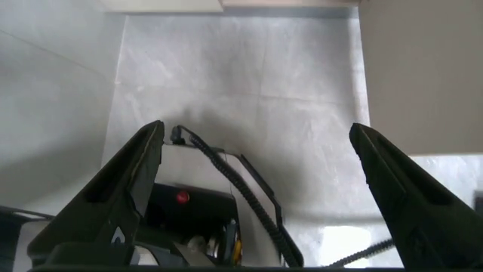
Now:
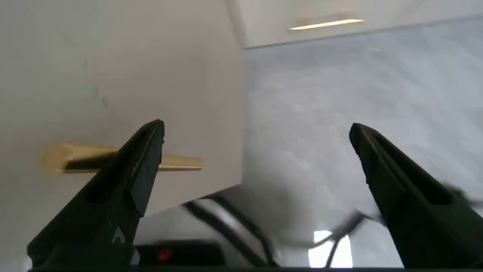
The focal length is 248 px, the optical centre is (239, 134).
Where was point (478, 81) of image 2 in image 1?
out of view
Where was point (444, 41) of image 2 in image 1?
out of view
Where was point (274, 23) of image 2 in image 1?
out of view
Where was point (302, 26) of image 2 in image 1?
out of view
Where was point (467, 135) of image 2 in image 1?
out of view
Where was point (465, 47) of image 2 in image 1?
out of view
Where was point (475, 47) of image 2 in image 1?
out of view
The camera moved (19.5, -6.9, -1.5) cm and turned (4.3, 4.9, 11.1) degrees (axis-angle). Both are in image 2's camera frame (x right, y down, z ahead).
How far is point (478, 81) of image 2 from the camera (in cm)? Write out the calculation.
Same point in image 1: out of view, so can't triangulate
Depth ~ 71.9 cm
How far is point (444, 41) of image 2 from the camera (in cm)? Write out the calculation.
Same point in image 1: out of view, so can't triangulate
Depth ~ 73.6 cm
